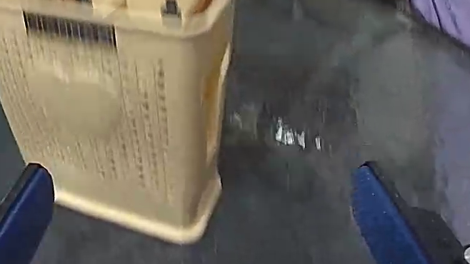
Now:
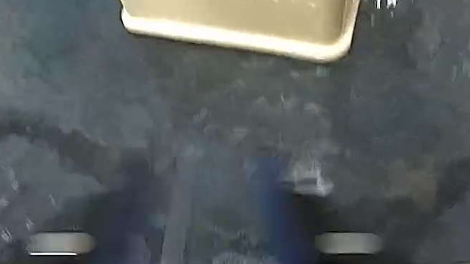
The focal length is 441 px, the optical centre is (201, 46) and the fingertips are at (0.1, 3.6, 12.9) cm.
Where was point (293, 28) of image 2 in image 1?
[157, 215]
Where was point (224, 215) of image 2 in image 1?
out of view
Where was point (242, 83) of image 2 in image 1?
[115, 247]
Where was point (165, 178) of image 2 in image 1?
out of view
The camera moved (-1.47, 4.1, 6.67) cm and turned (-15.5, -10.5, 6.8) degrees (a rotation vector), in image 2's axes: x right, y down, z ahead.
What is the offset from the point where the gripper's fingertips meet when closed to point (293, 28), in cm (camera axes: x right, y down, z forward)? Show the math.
In image 1: (157, 215)
Lens distortion: too large to triangulate
Depth by eye ≈ 21.2 cm
Right of the camera = (x − centre x) × depth ÷ focal length = (293 − 201) × 21.2 ÷ 441 = 4.4 cm
Down from the camera = (y − centre y) × depth ÷ focal length = (28 − 46) × 21.2 ÷ 441 = -0.9 cm
From the fingertips = (right, down, depth) − fingertips = (4.4, -0.9, 21.2) − (0.1, 3.6, 12.9) = (4.3, -4.5, 8.3) cm
Would closing now pinch that exact spot? no
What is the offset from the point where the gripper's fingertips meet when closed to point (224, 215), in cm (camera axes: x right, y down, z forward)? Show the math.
In image 1: out of view, so can't triangulate
Depth by eye ≈ 17.2 cm
Right of the camera ≈ 1.0 cm
Down from the camera ≈ 6.9 cm
From the fingertips = (right, down, depth) − fingertips = (1.0, 6.9, 17.2) − (0.1, 3.6, 12.9) = (0.9, 3.3, 4.3) cm
Would closing now pinch that exact spot? no
